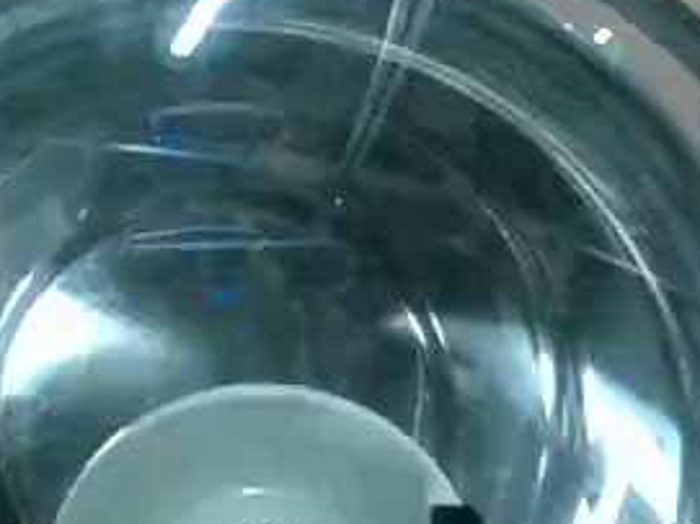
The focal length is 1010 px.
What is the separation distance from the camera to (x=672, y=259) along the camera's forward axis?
198mm

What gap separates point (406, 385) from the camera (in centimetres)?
22.1

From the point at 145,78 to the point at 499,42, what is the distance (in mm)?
69

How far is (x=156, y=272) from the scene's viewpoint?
0.214 meters

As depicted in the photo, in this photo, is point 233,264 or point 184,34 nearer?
point 184,34

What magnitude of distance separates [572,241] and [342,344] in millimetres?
54

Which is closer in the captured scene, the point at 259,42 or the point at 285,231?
the point at 259,42

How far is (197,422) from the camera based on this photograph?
157 mm

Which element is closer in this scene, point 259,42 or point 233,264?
point 259,42

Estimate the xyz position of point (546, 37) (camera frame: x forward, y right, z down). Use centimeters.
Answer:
(19.1, 3.7, -4.2)

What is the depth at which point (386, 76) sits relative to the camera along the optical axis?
197 mm

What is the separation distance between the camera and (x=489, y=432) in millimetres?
216

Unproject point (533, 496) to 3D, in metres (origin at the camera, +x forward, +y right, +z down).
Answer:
(0.212, 0.037, 0.048)

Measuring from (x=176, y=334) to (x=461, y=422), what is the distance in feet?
0.209

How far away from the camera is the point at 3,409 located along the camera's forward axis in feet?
0.678

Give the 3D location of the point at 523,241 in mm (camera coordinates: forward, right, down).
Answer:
(207, 35, -4)

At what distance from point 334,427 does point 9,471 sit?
3.36 inches

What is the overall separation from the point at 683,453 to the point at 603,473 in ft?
0.053

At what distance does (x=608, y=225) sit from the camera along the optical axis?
0.200m

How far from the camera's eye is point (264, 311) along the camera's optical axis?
0.220m
